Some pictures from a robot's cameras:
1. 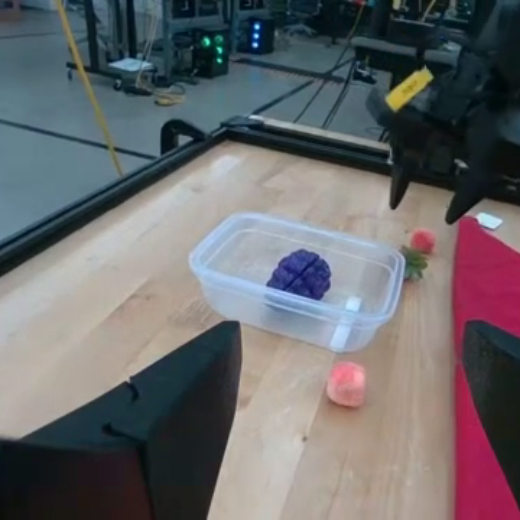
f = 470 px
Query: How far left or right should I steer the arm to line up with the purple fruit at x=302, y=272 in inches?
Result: 0.8 inches to the left.
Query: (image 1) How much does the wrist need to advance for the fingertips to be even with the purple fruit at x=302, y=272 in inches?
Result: 10.9 inches.
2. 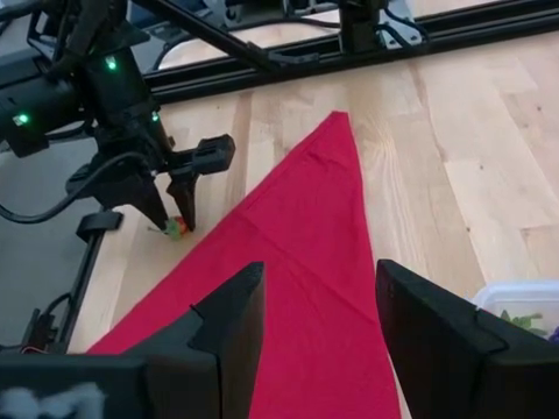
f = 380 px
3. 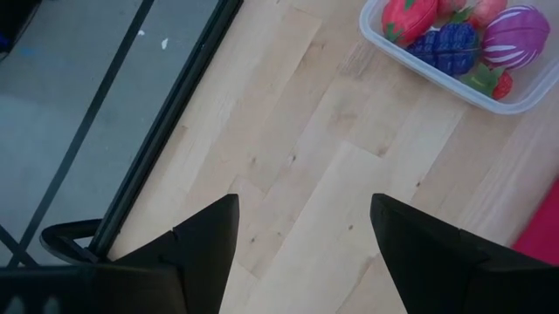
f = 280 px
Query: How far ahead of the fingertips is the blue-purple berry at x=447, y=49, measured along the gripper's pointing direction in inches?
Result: 7.2 inches.
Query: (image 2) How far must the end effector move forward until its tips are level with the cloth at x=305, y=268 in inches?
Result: 9.5 inches.
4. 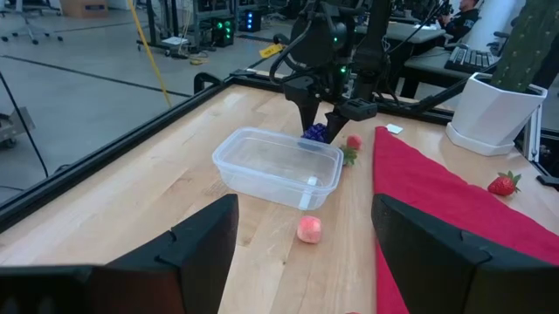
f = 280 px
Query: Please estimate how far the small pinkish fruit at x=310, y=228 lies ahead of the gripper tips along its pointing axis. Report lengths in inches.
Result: 7.1 inches.
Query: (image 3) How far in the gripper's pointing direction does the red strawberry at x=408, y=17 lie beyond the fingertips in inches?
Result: 8.1 inches.
